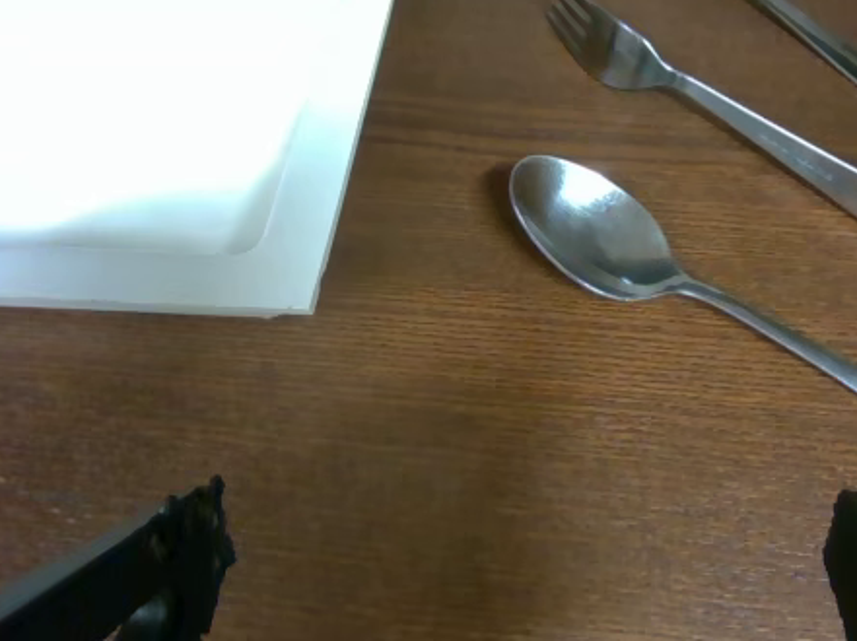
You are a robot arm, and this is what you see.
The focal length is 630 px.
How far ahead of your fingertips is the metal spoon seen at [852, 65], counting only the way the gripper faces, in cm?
22.4 cm.
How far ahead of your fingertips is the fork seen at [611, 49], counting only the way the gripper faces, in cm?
21.5 cm.
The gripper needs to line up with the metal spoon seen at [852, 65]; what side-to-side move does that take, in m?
0.146 m right.
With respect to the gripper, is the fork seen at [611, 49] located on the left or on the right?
Right.
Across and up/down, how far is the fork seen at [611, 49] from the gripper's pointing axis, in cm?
3.7 cm right and 5.3 cm up.
